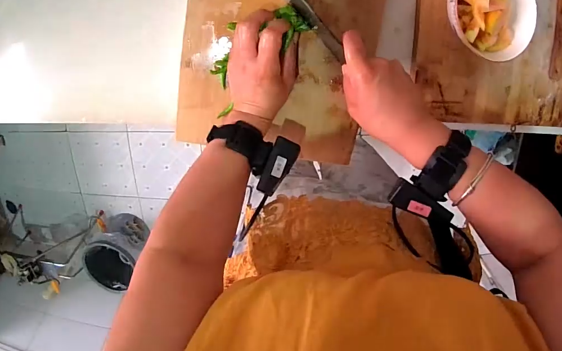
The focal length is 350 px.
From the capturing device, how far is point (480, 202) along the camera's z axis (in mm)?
298

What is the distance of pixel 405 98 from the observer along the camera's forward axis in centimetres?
31.2

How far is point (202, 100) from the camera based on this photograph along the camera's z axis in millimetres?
438

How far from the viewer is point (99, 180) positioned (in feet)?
4.415

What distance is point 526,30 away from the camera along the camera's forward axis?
33.3cm

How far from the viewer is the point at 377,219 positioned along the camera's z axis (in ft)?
1.337

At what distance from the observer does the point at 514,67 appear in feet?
1.372

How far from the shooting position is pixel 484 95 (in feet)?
1.438

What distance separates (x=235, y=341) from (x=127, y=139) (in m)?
1.205

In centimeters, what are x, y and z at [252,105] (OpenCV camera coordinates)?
(-3.4, -8.2, 39.6)

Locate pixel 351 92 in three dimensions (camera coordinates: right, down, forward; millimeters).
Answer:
(72, -84, 339)

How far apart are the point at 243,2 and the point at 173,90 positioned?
0.149 metres

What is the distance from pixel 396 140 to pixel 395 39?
18.4 cm

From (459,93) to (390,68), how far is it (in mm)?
192

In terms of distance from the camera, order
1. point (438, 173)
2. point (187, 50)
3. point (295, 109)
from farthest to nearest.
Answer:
point (295, 109)
point (187, 50)
point (438, 173)

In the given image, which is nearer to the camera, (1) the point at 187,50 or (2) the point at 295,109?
(1) the point at 187,50

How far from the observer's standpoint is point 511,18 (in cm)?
33.9

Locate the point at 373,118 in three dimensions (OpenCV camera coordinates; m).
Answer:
(0.091, -0.055, 0.328)

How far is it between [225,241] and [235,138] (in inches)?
4.52

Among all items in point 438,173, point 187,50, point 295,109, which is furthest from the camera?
point 295,109

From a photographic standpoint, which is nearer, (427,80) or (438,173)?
(438,173)

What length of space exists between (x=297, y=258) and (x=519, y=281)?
0.245 meters
